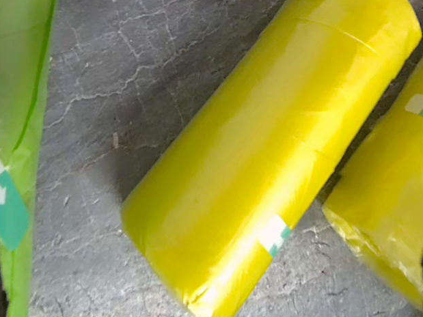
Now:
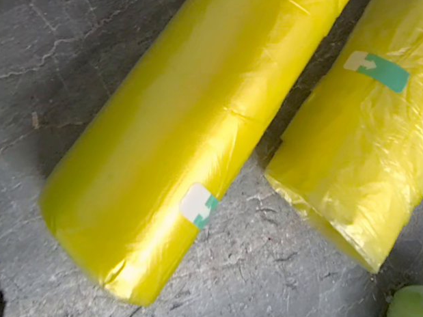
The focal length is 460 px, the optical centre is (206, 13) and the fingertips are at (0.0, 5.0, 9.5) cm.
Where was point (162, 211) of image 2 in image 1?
[243, 238]
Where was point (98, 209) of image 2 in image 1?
[181, 230]
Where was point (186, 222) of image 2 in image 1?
[263, 250]
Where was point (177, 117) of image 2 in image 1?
[255, 149]
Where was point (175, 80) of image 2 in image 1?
[256, 114]
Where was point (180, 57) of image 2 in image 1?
[260, 92]
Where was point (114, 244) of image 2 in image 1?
[197, 265]
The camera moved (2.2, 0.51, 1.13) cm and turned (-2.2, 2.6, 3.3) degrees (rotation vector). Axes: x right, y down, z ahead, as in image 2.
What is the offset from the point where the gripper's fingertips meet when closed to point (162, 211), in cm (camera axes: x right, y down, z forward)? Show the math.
Same point in image 1: (243, 238)
Lens distortion: small
With the camera's turn undone = (243, 238) rotated by (2.2, -2.6, -3.3) degrees = (234, 214)
Shift in x = 234 - 162 = 72 px
Pixels from centre = 234 - 206 = 28 px
Depth = (focal length * move right - pixels from centre * move ahead) / shift = (460 * 2.2 - 28 * 1.13) / 72 = (1012 - 31.64) / 72 = 980.36 / 72 = 13.6 cm
Right of the camera ~ -1.3 cm
Down from the camera ~ 5.5 cm
From the fingertips = (right, down, depth) - fingertips = (-1.3, 5.5, 13.6) - (0.0, 5.0, 9.5) = (-1.3, 0.5, 4.1) cm
Between the fingers? no
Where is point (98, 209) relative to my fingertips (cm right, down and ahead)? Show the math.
Same point in image 1: (181, 230)
Lens distortion: small
With the camera's turn undone = (181, 230) rotated by (2.2, -2.6, -3.3) degrees = (172, 211)
Shift in x = 172 - 98 = 74 px
Pixels from centre = 172 - 206 = -34 px
Depth = (focal length * move right - pixels from centre * move ahead) / shift = (460 * 2.2 - (-34) * 1.13) / 74 = (1012 - (-38.42)) / 74 = 1050.42 / 74 = 14.2 cm
Right of the camera ~ -3.4 cm
Down from the camera ~ 5.7 cm
From the fingertips = (right, down, depth) - fingertips = (-3.4, 5.7, 14.2) - (0.0, 5.0, 9.5) = (-3.4, 0.7, 4.7) cm
Between the fingers? no
